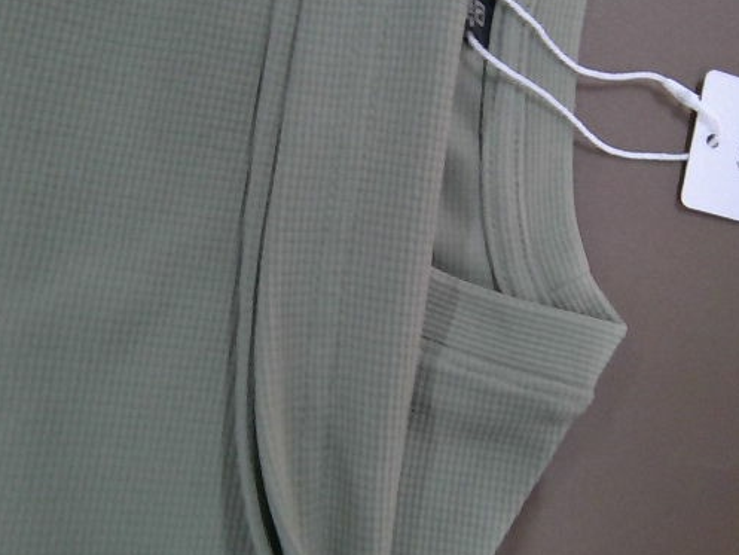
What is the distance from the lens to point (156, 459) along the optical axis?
0.559 ft

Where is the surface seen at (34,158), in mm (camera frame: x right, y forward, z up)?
(-80, 166, 28)

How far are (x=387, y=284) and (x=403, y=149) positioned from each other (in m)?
0.03

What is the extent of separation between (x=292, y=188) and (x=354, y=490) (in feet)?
0.25

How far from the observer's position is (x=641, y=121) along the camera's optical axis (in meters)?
0.19

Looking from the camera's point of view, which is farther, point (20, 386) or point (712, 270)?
point (712, 270)

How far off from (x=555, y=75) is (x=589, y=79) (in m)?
0.01

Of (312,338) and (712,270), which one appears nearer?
(312,338)

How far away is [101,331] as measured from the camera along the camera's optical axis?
0.552ft

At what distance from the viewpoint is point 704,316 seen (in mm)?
194

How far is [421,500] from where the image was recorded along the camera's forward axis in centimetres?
18.1

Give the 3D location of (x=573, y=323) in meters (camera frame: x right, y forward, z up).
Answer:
(0.053, 0.179, -0.012)

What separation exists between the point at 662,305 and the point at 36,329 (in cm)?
16.4

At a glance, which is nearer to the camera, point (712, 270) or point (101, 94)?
point (101, 94)

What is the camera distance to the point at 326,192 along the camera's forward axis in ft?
0.57

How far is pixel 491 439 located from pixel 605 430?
1.35 inches

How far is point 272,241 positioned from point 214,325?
0.03 metres

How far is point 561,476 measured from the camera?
18.9cm

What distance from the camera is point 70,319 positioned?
16.7 cm

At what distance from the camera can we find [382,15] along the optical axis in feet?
0.56

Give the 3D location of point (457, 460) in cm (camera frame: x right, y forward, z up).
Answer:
(2.3, 18.2, -4.8)
